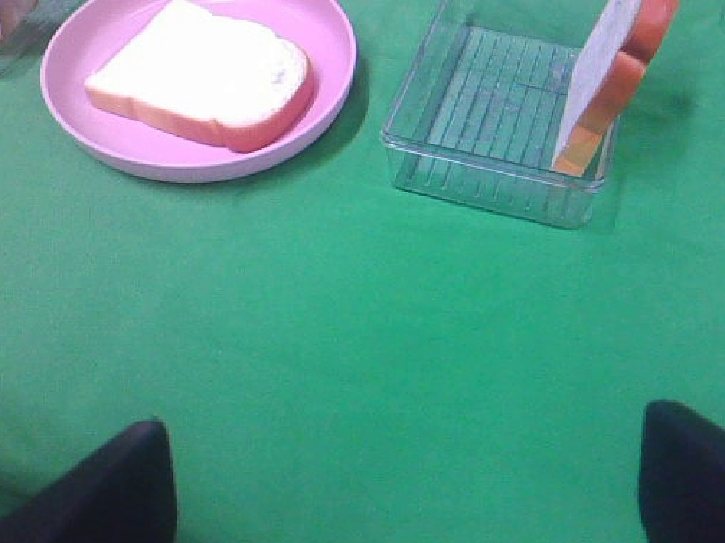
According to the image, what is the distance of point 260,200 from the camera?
0.447 metres

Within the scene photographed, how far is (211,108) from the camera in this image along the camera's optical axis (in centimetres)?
45.6

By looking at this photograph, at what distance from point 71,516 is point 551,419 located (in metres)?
0.302

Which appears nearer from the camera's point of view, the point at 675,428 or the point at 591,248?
the point at 675,428

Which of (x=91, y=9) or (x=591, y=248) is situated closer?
(x=591, y=248)

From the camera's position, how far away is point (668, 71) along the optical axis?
0.511 meters

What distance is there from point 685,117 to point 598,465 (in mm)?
265

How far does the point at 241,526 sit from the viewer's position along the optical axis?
1.094 feet

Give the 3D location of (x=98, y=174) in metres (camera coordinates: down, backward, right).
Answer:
(-0.060, -0.460, -0.164)

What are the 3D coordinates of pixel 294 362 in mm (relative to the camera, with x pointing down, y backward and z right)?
(48, -380, -35)

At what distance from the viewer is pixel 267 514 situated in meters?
0.336

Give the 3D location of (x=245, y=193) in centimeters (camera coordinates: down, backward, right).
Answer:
(-4.8, -45.0, -7.2)

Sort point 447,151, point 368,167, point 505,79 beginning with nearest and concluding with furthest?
point 447,151, point 368,167, point 505,79

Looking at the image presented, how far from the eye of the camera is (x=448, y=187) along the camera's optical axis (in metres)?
0.430

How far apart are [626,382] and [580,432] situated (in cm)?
4.0

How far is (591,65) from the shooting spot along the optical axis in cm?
43.5

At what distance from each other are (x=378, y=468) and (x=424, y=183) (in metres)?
0.176

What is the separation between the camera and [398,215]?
43.8 centimetres

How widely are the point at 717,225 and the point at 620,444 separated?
0.163 meters

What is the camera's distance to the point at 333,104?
17.81 inches

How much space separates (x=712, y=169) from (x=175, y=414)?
14.08 inches

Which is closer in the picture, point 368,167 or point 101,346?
point 101,346

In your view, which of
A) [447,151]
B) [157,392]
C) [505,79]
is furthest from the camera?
[505,79]
